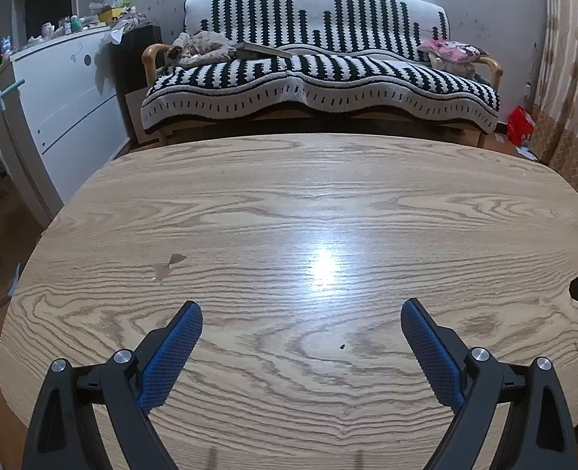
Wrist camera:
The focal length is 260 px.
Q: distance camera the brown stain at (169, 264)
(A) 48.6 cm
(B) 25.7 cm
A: (B) 25.7 cm
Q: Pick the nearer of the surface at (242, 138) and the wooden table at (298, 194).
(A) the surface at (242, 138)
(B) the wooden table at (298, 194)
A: (B) the wooden table at (298, 194)
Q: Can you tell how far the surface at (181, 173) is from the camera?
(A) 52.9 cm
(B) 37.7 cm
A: (B) 37.7 cm
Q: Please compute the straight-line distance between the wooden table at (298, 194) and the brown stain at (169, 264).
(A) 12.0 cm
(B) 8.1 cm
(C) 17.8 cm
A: (C) 17.8 cm
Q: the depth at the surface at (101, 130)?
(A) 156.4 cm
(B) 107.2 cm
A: (B) 107.2 cm
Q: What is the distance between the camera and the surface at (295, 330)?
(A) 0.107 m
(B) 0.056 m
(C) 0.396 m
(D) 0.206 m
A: (D) 0.206 m
